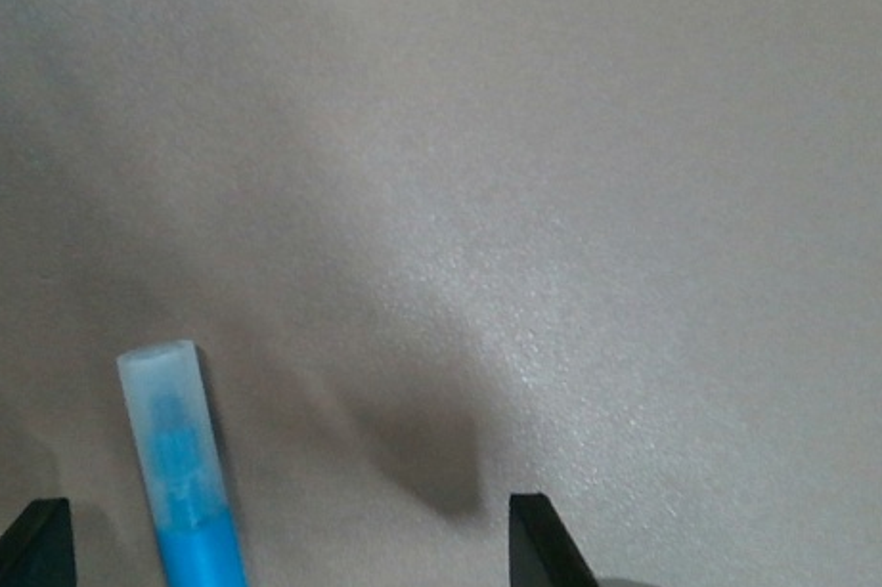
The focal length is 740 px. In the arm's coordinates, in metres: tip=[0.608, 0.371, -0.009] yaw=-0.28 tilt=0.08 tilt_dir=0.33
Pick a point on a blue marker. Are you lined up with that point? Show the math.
Blue marker: at (198, 553)
Where the gripper would land: (292, 509)
Gap right in the picture ~ -0.019 m
Gap up in the picture ~ 0.000 m
Picture right, in the arm's axes = (cos(yaw), sin(yaw)) = (cos(-0.28), sin(-0.28)) = (0.961, -0.276)
Picture up, in the arm's axes = (-sin(yaw), cos(yaw)) = (0.276, 0.961)
Move = gap right * picture right + gap up * picture up = -0.019 * (0.961, -0.276) + 0.000 * (0.276, 0.961) = (-0.018, 0.005) m
New position = tip + move = (0.608, 0.371) + (-0.018, 0.005) = (0.590, 0.376) m
Distance to move = sqrt((-0.018)**2 + 0.005**2) = 0.019 m
Lined up (within 0.02 m)? 0.019 < 0.02, so yes
